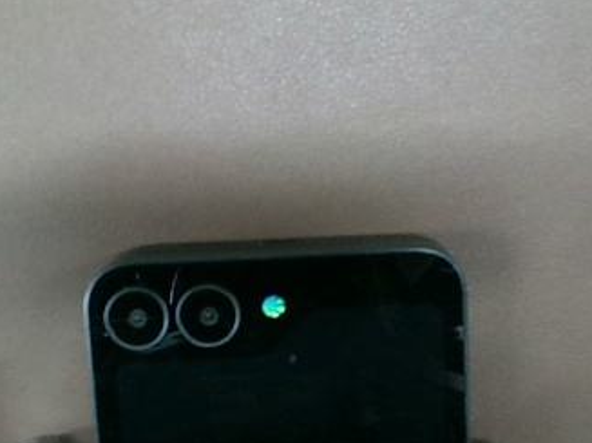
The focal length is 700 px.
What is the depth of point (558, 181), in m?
0.140
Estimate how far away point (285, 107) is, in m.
0.137
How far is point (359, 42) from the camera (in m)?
0.136
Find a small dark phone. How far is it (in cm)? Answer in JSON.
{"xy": [281, 436], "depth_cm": 13.1}
